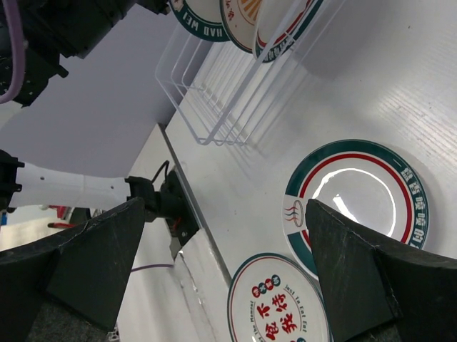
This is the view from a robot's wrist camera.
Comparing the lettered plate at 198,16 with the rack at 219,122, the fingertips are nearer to the rack.
